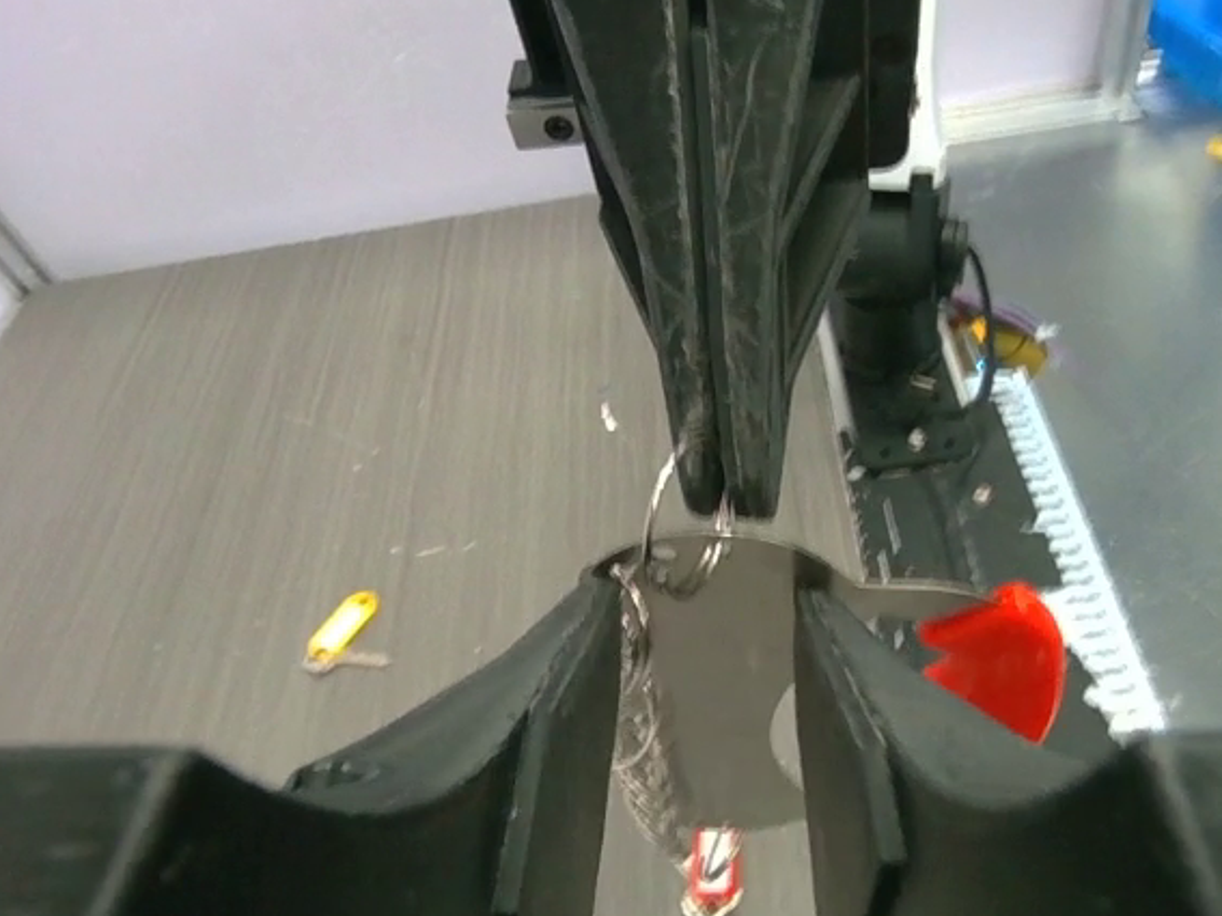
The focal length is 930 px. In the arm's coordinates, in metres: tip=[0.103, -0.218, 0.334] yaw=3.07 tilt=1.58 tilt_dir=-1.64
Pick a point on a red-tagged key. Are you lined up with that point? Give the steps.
Red-tagged key: pixel (714, 865)
Where the gripper would land if lowered straight down: (701, 599)
Offset right in the picture ≈ -0.051 m
Offset up in the picture ≈ 0.066 m (measured in the arm's xy plane; from this camera angle, the point appears below the landing spot)
Picture right, in the arm's axes = (cos(yaw), sin(yaw)) = (cos(3.07), sin(3.07)) = (-0.997, 0.072)
Picture up, in the arm's axes = (-sin(yaw), cos(yaw)) = (-0.072, -0.997)
Move = offset right · picture right + offset up · picture up = -0.051 · (-0.997, 0.072) + 0.066 · (-0.072, -0.997) = (0.046, -0.069) m
Target = tip + move = (0.103, -0.218) + (0.046, -0.069) = (0.149, -0.287) m
Distance to move = √(0.046² + (-0.069)²) = 0.083 m
Lined up (within 0.02 m)? 0.083 ≥ 0.02, so no
